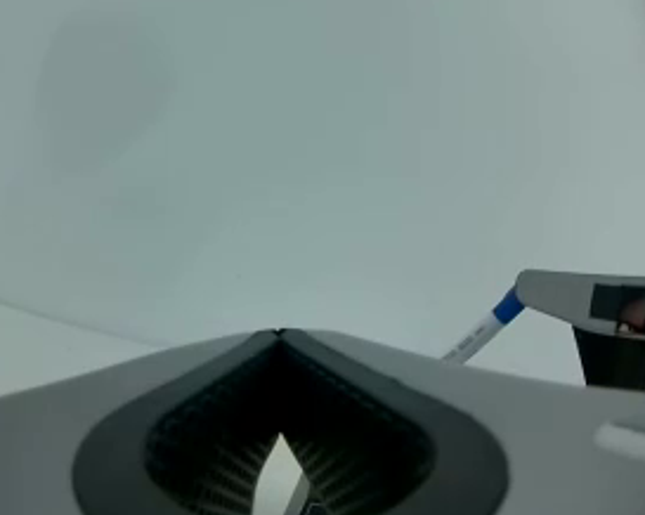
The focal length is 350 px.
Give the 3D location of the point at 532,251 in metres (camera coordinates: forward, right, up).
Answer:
(0.904, 0.560, -0.004)

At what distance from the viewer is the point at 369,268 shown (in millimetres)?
710

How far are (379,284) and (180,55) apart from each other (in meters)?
0.565

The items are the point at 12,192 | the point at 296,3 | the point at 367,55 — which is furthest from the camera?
the point at 367,55

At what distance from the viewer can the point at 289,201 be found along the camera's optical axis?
617 millimetres

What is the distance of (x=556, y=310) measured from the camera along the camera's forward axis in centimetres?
21.3

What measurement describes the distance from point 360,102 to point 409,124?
0.119 m

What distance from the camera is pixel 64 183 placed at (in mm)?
470

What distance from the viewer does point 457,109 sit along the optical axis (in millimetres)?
713

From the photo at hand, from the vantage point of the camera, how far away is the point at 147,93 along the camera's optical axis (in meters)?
0.483

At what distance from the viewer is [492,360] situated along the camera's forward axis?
907 mm

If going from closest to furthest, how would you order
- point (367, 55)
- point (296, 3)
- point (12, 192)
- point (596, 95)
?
point (12, 192) → point (296, 3) → point (367, 55) → point (596, 95)

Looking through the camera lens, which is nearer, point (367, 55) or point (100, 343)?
point (100, 343)

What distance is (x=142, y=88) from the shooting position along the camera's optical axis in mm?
478

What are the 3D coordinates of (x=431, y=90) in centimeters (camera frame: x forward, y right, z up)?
(67.8, 23.6, 33.9)

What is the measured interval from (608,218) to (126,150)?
1.399 metres

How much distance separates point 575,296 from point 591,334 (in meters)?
0.025

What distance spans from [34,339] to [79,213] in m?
0.205

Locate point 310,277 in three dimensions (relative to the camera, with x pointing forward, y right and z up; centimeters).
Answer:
(66.6, -2.1, -3.7)

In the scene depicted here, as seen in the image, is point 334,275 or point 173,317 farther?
point 334,275

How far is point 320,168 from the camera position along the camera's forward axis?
0.624 m

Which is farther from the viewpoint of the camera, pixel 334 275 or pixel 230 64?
pixel 334 275

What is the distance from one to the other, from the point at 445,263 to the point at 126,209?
2.118ft
